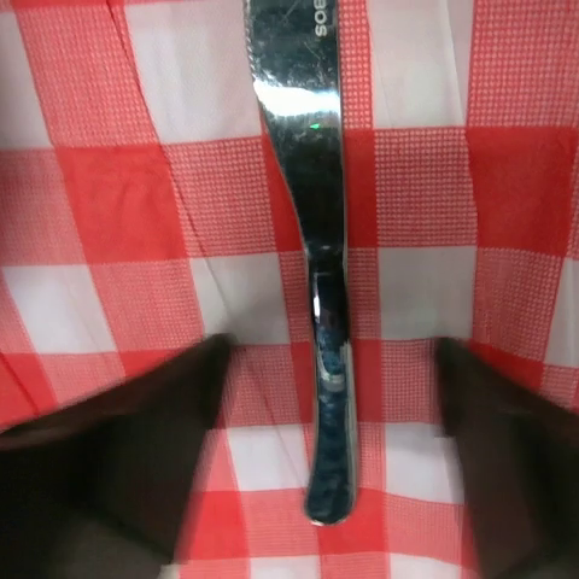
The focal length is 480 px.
The forward offset of the cloth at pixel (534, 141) from the gripper's fingertips along the gripper's pointing direction is 2.2 cm.
The knife lies ahead of the gripper tips, along the gripper axis, by 3.4 cm.
The lateral offset of the knife from the gripper fingertips is 0.8 cm to the left.
For alignment with the cloth, the direction of travel is right.
